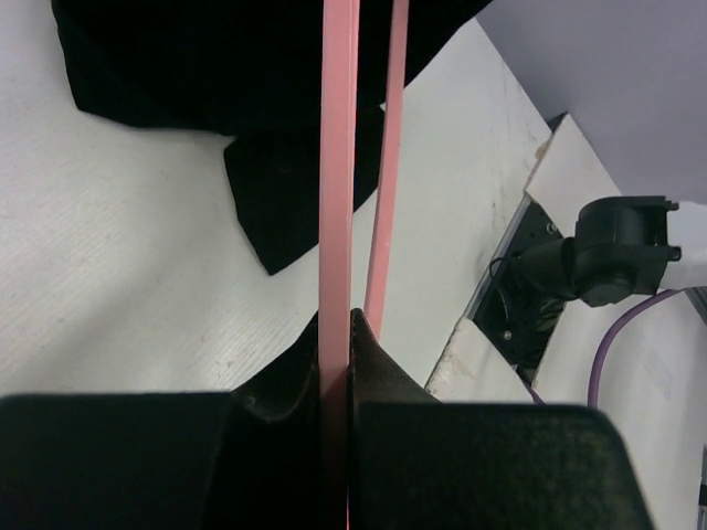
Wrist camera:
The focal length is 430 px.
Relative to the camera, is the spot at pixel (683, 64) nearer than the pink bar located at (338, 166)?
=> no
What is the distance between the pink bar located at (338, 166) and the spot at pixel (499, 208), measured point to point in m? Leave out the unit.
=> 0.444
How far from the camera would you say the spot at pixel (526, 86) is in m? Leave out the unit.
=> 0.635
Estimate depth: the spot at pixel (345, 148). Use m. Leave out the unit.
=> 0.093
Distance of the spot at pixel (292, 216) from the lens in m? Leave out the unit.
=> 0.330
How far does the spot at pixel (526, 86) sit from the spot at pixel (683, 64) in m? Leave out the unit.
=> 0.188
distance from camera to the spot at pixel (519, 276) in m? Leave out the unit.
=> 0.454
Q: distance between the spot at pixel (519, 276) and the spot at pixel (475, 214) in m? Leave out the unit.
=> 0.082
